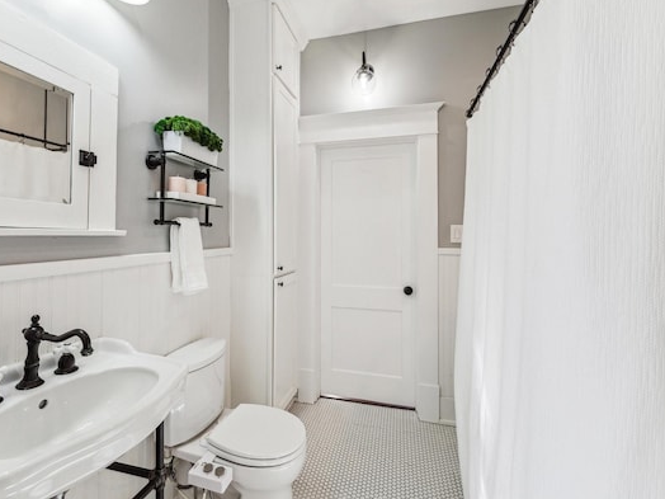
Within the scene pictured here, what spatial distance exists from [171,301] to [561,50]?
159 cm

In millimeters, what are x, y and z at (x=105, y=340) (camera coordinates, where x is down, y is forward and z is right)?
(317, 1123, -791)

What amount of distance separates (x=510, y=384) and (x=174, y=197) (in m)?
1.41

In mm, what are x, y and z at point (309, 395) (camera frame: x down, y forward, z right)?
(1116, 2592, -193)

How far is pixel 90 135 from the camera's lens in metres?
1.08

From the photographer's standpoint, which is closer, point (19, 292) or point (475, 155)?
point (19, 292)

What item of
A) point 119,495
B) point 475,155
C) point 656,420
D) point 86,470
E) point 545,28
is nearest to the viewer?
point 656,420

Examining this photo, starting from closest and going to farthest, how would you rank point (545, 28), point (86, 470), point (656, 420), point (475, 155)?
point (656, 420), point (86, 470), point (545, 28), point (475, 155)

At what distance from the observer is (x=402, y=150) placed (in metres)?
2.52

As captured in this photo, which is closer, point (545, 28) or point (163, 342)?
point (545, 28)

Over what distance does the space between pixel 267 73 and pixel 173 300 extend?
1413mm

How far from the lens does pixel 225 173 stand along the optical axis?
6.51ft

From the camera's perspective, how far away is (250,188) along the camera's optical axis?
202 centimetres

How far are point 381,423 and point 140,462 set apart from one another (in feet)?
5.08

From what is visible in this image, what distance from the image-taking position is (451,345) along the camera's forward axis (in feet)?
7.79

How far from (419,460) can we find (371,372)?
0.71 meters

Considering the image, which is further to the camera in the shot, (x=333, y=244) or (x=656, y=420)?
(x=333, y=244)

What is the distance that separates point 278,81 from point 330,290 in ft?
5.02

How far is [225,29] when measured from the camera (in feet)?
6.40

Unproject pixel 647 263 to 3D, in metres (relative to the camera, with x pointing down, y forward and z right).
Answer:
(0.02, 0.53, 0.46)

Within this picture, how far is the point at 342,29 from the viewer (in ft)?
7.98

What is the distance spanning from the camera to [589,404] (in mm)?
627

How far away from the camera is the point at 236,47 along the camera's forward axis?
1998mm
